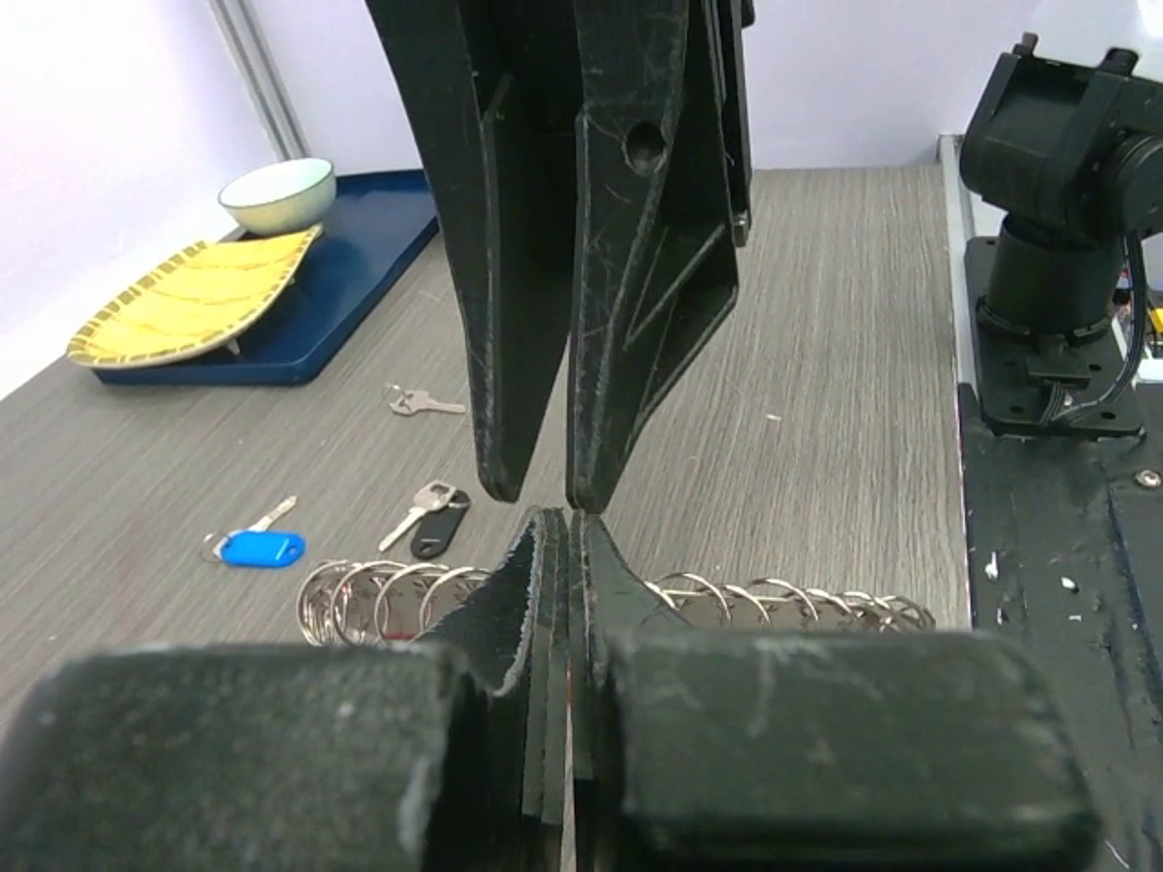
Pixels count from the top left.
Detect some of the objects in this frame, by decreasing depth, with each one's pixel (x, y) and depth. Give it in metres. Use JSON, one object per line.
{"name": "dark blue tray", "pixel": [377, 224], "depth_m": 0.699}
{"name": "white bowl", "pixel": [278, 198], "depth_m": 0.646}
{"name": "yellow plate", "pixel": [198, 300], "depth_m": 0.616}
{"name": "silver key", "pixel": [409, 402], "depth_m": 0.471}
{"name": "silver key", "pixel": [211, 545], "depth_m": 0.402}
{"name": "silver key", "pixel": [435, 496], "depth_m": 0.400}
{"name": "blue key tag", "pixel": [262, 549], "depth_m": 0.387}
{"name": "black key fob", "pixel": [435, 533], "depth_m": 0.377}
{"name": "metal spiral coil", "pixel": [342, 602], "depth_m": 0.351}

